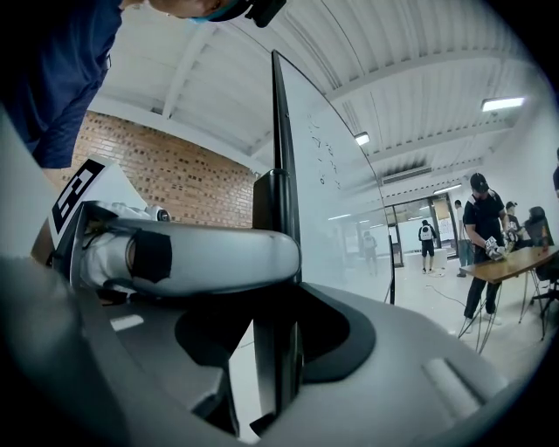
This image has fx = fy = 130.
camera depth of point x=353, y=109: 4.1 ft
estimated depth of point x=217, y=127: 4.9 ft
Euclidean point x=353, y=109–point x=171, y=157: 7.2 ft
